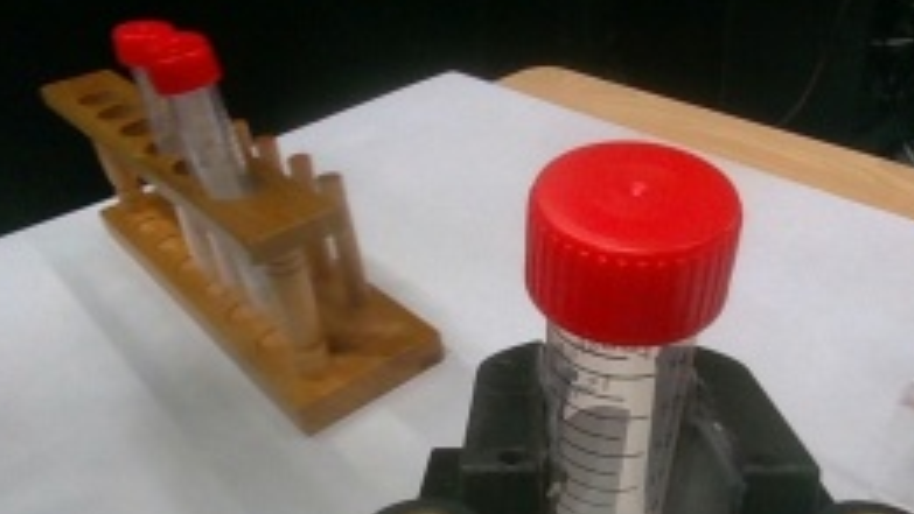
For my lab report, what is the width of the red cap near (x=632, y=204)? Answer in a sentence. From the image, the width of the red cap near (x=632, y=204) is estimated at 1.6 cm.
